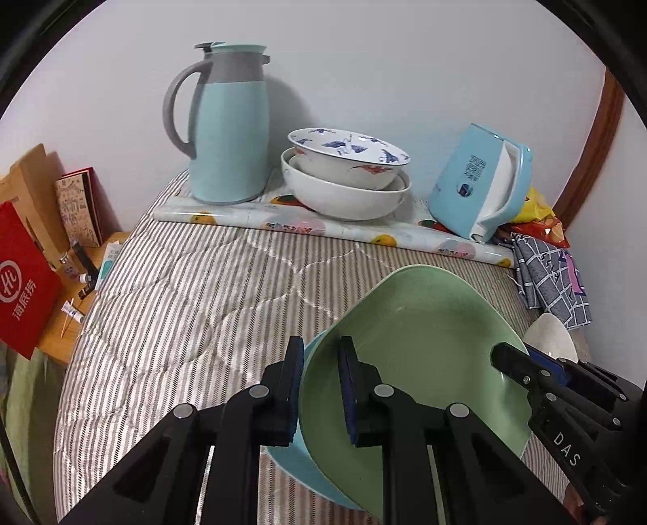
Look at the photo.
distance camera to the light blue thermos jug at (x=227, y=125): 257 mm
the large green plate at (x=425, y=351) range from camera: 148 mm
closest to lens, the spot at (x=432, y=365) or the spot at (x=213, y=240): the spot at (x=432, y=365)
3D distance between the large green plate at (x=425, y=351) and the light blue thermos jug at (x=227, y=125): 327 mm
